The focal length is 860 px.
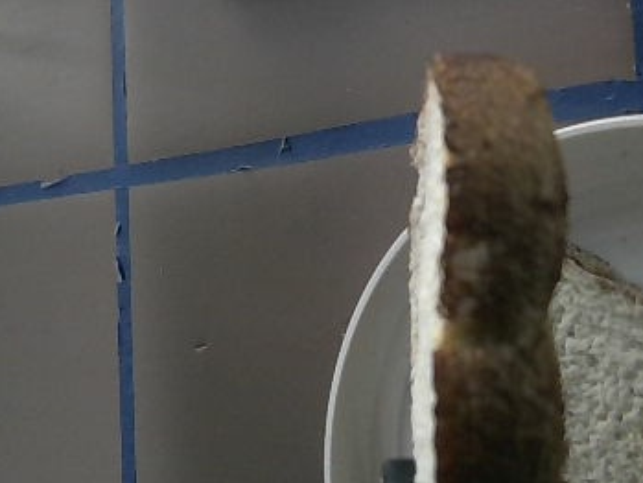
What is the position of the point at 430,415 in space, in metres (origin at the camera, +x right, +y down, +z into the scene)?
(0.014, 0.022, 0.111)

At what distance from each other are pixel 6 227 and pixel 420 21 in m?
0.269

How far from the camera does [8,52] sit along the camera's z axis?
1.469ft

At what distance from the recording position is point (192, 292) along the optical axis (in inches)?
13.80

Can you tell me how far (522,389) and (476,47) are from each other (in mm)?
175

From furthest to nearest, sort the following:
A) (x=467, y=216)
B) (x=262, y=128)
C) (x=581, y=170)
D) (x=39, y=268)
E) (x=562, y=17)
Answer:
(x=39, y=268)
(x=262, y=128)
(x=562, y=17)
(x=581, y=170)
(x=467, y=216)

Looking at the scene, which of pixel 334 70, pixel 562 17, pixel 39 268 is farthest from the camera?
pixel 39 268

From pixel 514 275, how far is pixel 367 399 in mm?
165

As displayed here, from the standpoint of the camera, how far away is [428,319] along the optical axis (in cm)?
11.4

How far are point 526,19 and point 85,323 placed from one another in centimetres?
25.1

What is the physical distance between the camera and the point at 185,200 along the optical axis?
354 mm

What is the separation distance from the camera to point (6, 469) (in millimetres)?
451

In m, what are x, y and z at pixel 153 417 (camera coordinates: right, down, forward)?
(-0.070, 0.074, 0.369)

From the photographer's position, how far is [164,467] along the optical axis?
364 mm

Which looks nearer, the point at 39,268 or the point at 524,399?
the point at 524,399

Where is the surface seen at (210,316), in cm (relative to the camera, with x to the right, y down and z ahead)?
(-4.3, 2.9, 34.4)

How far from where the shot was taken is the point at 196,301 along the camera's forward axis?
0.350 metres

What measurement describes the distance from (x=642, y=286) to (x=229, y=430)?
7.08 inches

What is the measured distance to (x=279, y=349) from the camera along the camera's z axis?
31.8cm

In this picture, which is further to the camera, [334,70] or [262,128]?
[262,128]

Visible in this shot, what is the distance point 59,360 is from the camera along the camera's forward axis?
1.368 ft

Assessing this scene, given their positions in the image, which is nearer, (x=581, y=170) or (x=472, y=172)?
(x=472, y=172)

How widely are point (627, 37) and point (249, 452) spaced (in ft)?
0.664
